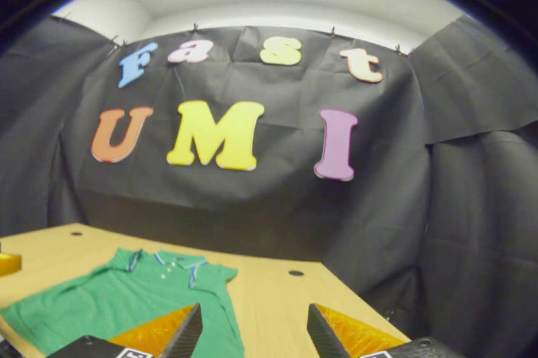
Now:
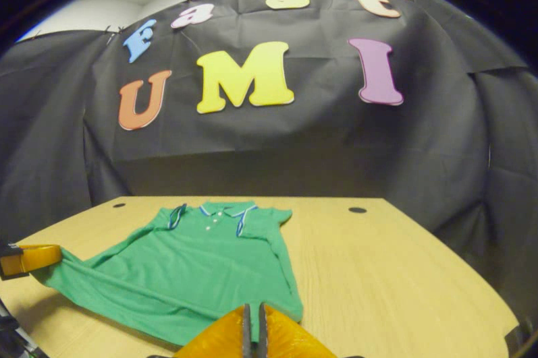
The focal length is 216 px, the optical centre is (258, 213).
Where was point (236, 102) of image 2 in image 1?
[203, 160]
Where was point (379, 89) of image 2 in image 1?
[333, 164]
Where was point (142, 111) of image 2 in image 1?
[115, 144]
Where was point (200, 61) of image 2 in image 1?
[181, 107]
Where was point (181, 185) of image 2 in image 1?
[137, 227]
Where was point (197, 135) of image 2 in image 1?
[161, 184]
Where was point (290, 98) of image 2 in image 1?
[252, 165]
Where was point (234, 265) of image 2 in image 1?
hidden
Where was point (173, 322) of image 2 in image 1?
hidden
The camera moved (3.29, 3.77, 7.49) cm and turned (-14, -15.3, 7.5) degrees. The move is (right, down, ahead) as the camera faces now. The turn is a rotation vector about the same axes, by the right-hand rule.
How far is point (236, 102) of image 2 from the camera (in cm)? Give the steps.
Same point in image 1: (203, 160)
Lens distortion: too large to triangulate
Depth by eye ≈ 66.1 cm
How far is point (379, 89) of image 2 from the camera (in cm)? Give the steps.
Same point in image 1: (333, 164)
Lens distortion: too large to triangulate
Depth by eye ≈ 50.5 cm
